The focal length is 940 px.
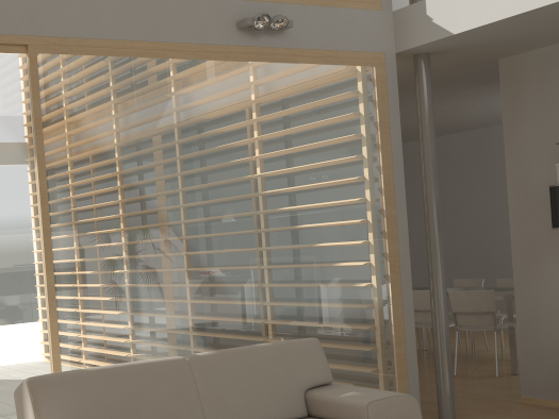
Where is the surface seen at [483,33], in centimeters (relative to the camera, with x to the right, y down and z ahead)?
(136, -118, 655)

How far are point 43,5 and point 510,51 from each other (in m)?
3.62

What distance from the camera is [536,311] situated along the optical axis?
7.41 m

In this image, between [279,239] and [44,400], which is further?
[279,239]

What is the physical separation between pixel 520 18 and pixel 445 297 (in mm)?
2045

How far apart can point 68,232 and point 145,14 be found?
145cm

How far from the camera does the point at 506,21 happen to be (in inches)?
246

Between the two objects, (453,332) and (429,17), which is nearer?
(429,17)

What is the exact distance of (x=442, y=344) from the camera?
22.9 feet

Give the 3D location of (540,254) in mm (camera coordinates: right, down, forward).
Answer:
(1974, 350, 7365)

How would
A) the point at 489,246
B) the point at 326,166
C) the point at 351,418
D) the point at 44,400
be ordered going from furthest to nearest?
the point at 489,246 → the point at 326,166 → the point at 351,418 → the point at 44,400

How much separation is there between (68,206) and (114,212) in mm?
294

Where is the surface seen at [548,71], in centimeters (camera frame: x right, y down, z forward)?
(198, -101, 725)

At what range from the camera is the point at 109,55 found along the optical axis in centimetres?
567

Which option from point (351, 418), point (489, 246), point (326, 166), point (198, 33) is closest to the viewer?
point (351, 418)

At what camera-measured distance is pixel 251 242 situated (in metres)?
6.16

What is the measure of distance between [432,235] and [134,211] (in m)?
2.40

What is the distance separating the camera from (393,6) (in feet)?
36.0

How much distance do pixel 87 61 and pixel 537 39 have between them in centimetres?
327

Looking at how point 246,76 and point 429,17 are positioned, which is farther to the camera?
point 429,17

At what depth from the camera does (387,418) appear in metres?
4.86

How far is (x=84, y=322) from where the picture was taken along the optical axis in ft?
17.9

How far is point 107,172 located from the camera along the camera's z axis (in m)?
5.61
